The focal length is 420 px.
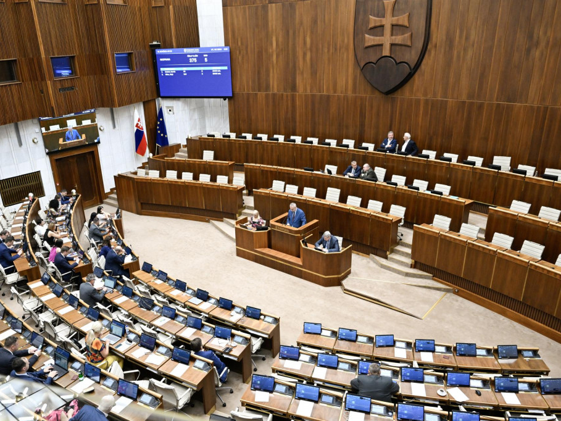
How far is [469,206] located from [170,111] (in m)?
11.1

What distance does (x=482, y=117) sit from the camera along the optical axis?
1044cm

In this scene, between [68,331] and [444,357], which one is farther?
[68,331]

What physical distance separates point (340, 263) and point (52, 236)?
20.0 feet

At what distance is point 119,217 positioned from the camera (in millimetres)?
10823

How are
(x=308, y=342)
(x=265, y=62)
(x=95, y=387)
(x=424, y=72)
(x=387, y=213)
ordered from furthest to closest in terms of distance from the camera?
(x=265, y=62) > (x=424, y=72) > (x=387, y=213) > (x=308, y=342) > (x=95, y=387)

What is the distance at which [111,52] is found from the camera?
12.8m

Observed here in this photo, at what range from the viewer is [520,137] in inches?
392

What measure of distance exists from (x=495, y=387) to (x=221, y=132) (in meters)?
14.3

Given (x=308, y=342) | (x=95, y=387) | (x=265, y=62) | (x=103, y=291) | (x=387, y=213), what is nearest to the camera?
(x=95, y=387)

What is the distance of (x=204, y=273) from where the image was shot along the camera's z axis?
362 inches

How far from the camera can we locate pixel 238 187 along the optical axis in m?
11.4

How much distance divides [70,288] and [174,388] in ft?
14.7

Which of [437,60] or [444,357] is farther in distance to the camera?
[437,60]

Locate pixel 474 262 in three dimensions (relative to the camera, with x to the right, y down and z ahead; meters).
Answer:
(3.55, 0.94, 7.72)

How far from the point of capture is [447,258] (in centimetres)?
815

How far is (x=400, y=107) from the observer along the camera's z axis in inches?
466

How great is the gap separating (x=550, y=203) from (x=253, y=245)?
20.4 feet

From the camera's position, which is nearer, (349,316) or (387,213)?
(349,316)

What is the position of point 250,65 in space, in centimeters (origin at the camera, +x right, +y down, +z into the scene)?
(-98, -482, 1413)

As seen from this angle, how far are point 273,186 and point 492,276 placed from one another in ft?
19.2

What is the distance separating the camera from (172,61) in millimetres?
14303

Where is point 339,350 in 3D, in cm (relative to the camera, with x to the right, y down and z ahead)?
(81, 192, 579)
